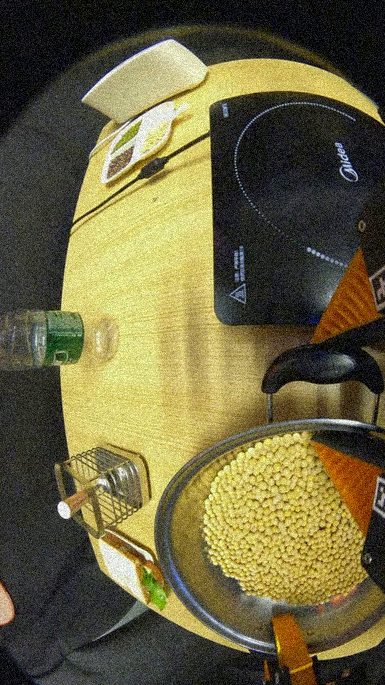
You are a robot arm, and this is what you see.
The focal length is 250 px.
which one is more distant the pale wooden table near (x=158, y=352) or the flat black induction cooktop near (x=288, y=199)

The pale wooden table

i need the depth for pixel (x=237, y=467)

176 mm

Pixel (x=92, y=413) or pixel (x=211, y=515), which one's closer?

Pixel (x=211, y=515)

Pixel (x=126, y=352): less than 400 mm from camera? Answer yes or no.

Yes

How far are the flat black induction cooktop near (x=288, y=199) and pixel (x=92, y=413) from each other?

375 mm

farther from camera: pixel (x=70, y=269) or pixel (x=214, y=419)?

Pixel (x=70, y=269)

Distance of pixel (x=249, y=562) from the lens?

160 mm

